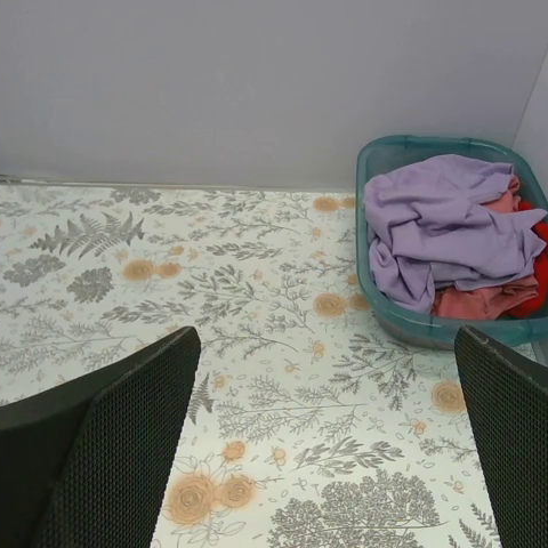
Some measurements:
<question>how much left or right till im lined up with the purple fabric at (x=435, y=240)</question>
<answer>right: 0.12 m</answer>
<question>What distance lies between the cloth at (x=485, y=303) and the tips of the gripper?</question>
<answer>0.39 m</answer>
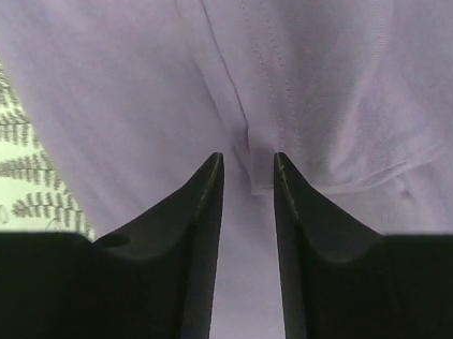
<question>how much left or right till im lined up with the purple fabric at (x=369, y=12)</question>
<answer>right: 0.04 m</answer>
